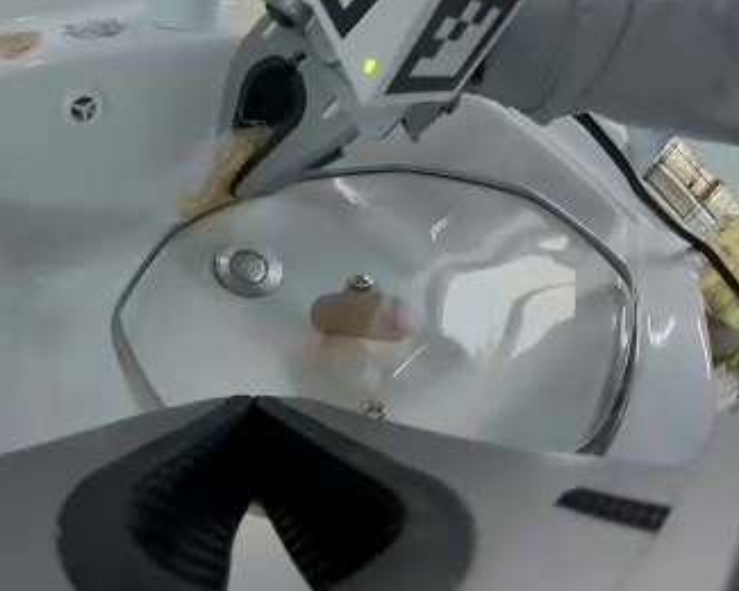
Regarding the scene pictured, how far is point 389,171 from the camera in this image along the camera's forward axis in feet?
1.115

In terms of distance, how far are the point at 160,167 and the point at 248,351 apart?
0.154 metres

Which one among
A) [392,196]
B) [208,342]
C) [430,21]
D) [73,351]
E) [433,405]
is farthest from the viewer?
[392,196]

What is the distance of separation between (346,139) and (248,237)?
0.165 metres

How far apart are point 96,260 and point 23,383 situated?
12.2 centimetres

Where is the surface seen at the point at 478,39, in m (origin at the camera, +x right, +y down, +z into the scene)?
(0.049, -0.094, 0.116)

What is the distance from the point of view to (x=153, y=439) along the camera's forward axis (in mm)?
74

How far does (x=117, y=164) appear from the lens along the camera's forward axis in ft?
0.576

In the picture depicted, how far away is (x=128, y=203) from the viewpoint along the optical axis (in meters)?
0.204

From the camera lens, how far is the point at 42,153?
0.416 ft

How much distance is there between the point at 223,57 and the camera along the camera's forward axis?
0.624 ft

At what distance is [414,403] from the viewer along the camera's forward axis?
25.7cm

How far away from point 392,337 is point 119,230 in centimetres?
21.5

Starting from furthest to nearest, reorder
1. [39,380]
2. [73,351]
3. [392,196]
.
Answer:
[392,196], [73,351], [39,380]

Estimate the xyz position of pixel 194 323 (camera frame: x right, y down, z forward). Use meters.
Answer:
(-0.123, 0.024, 0.226)

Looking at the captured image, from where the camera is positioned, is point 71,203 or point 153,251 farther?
point 153,251

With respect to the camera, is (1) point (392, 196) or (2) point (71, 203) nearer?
(2) point (71, 203)

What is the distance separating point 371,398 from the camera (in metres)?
0.253

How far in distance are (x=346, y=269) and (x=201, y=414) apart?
23.5 centimetres

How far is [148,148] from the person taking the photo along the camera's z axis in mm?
189

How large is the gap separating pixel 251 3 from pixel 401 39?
9.37 inches

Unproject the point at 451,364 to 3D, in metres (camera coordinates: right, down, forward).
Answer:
(0.063, 0.053, 0.278)
